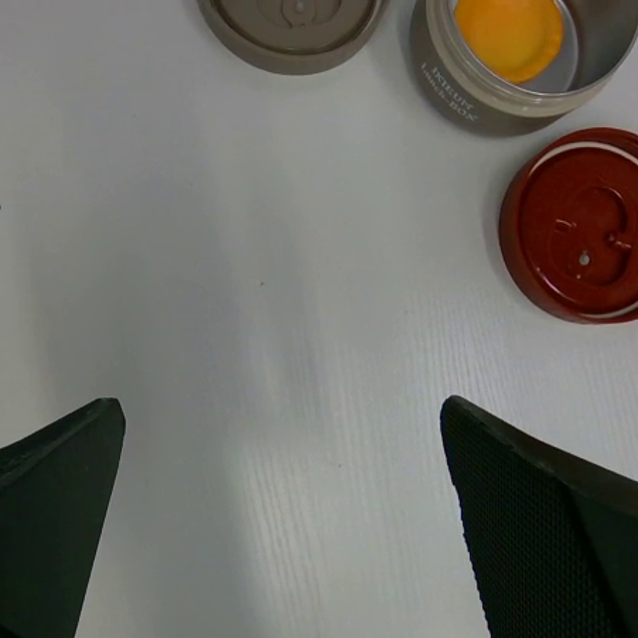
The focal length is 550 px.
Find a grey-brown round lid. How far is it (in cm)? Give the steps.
Position in the image: (286, 36)
Edge pixels: (219, 37), (368, 37)
Size in the image = 368 − 219 = 149 px
True size ≈ 8.7 cm
Distance = focal length × true size / size in the image = 550 × 8.7 / 149 = 32.1 cm
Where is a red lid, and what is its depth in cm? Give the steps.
Position in the image: (597, 222)
Edge pixels: (598, 129), (598, 321)
Size in the image = 321 − 129 = 192 px
True size ≈ 11.6 cm
Distance = focal length × true size / size in the image = 550 × 11.6 / 192 = 33.2 cm
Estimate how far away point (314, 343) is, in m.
0.32
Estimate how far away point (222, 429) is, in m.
0.31
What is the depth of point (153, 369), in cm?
31.2
